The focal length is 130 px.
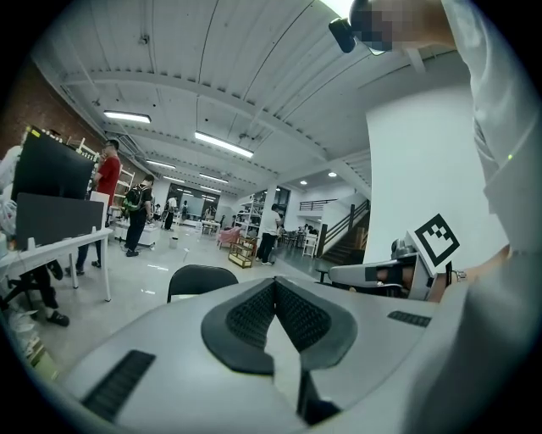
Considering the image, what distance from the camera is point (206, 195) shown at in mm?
4899

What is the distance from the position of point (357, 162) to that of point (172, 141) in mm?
4667

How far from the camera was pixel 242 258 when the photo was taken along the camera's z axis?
3.141 meters

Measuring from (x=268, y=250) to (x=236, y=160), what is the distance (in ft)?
9.237

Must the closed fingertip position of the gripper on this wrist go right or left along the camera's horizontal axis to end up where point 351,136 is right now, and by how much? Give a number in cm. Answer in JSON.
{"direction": "right", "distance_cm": 137.9}

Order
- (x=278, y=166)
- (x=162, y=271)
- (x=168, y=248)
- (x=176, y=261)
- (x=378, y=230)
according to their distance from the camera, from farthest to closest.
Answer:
(x=278, y=166)
(x=168, y=248)
(x=176, y=261)
(x=162, y=271)
(x=378, y=230)

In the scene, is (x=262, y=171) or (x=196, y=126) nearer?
(x=196, y=126)

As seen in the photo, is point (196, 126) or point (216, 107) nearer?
point (216, 107)

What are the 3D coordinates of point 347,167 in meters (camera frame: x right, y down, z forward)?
(1.815, -1.166, 2.725)

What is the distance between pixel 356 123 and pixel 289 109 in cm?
107.9

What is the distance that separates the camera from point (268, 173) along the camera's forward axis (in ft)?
13.490

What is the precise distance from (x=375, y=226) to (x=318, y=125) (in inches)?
75.08

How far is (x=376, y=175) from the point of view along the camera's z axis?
2.711 ft

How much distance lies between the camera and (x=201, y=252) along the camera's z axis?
3.260 meters

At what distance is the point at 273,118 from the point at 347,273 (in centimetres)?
233.9

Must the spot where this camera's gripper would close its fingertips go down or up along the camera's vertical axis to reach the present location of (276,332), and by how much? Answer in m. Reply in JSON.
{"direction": "down", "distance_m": 1.289}

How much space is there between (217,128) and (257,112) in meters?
1.237

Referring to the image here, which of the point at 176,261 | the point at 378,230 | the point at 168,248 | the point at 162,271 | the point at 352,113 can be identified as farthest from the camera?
the point at 168,248

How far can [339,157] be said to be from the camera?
2.378 m

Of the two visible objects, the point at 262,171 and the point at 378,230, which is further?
the point at 262,171

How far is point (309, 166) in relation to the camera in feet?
10.012

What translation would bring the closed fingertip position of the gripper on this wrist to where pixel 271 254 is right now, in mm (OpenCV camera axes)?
(-37, 1136, 3680)

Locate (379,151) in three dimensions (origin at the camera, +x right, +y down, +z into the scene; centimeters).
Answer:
(89.3, -53.6, 81.1)

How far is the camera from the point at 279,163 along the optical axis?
3.497 metres

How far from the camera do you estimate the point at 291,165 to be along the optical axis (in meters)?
3.485

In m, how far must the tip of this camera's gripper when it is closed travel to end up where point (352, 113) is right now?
2.296

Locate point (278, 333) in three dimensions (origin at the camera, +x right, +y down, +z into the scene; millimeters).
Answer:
(66, 1346, 1152)
